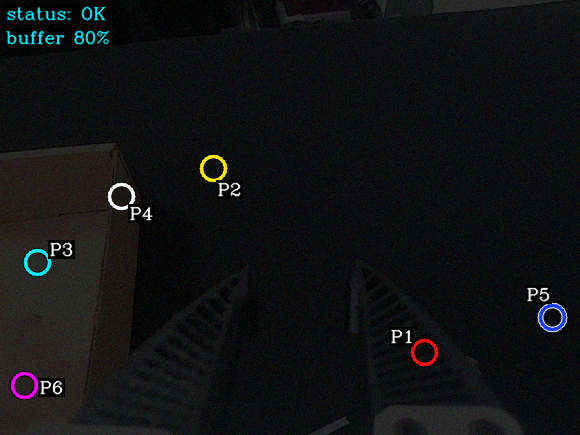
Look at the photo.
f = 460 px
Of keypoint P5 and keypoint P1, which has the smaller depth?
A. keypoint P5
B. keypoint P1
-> B
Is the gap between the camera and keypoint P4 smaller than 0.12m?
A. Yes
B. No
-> B
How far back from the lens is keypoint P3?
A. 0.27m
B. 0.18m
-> A
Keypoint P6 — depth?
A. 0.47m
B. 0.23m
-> B
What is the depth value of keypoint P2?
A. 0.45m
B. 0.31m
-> B
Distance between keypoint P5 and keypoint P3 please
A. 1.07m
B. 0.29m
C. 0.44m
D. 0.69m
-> B
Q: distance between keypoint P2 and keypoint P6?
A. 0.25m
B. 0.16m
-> B
